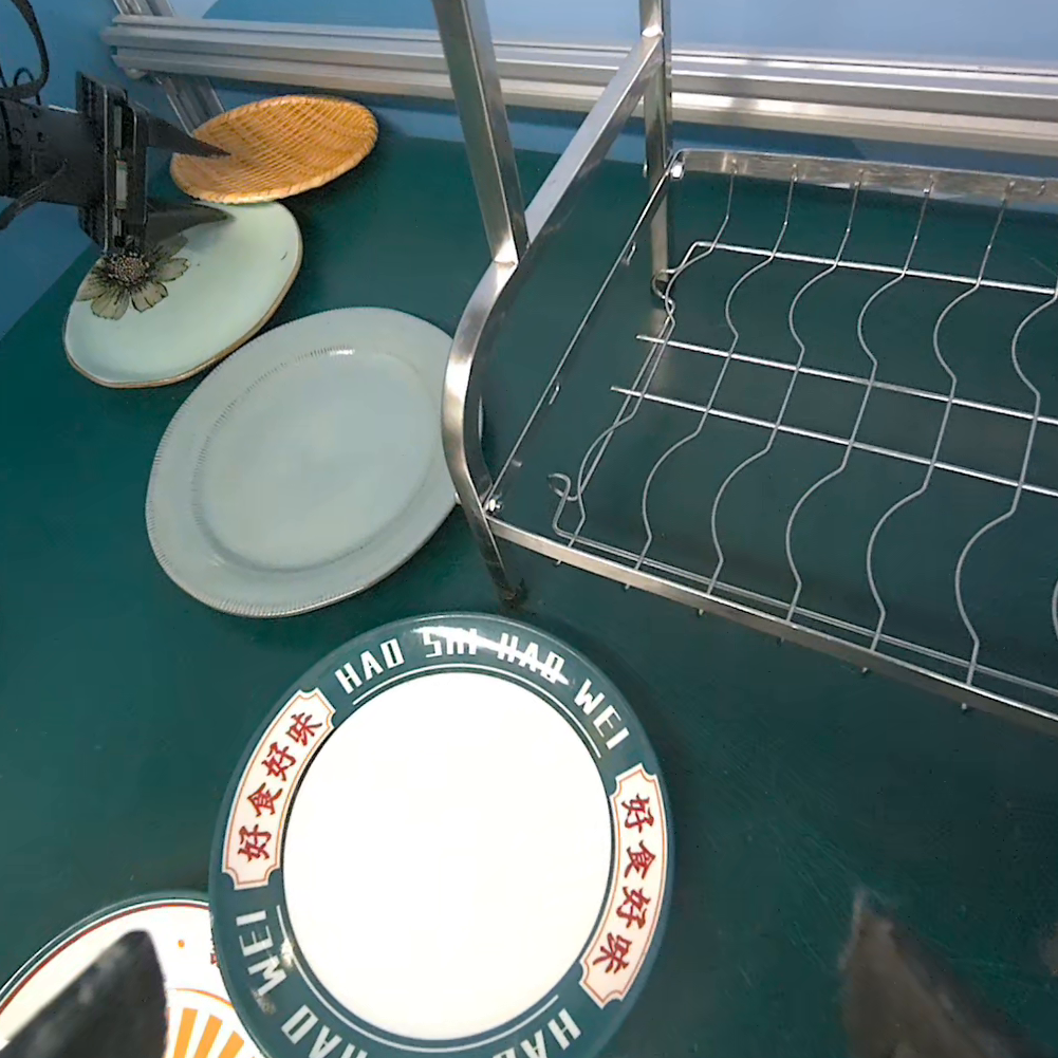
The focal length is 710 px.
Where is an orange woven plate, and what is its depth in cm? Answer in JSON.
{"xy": [294, 140], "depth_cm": 63.9}
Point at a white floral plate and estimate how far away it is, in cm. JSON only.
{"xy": [209, 302], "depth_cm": 56.4}
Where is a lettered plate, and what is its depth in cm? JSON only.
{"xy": [442, 843], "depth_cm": 32.6}
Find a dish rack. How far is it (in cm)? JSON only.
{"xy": [942, 421], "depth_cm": 37.7}
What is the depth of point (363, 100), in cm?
62.9
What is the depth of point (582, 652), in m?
0.366
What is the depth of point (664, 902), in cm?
28.2
